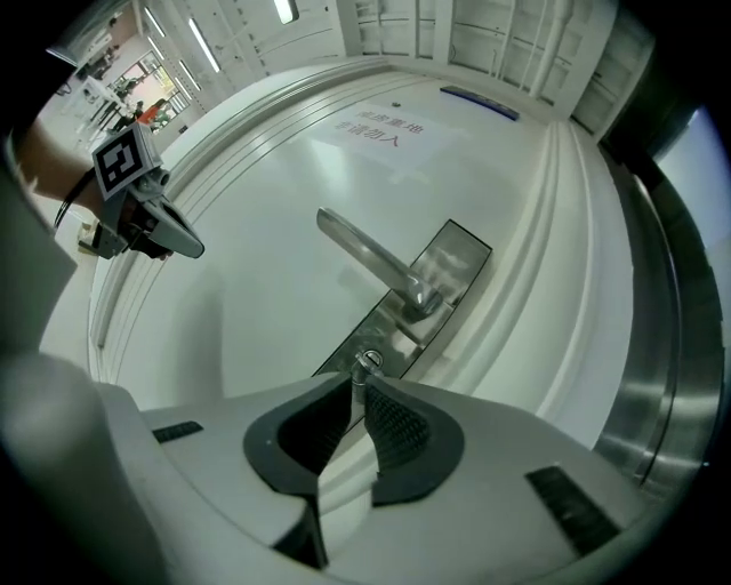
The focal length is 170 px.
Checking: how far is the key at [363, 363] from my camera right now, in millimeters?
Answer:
167 mm
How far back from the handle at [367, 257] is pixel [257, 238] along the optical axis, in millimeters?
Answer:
103 mm
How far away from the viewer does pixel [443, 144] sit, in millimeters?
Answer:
261 mm
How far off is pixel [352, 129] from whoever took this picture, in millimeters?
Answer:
301 mm
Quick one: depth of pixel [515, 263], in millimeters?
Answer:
157 mm
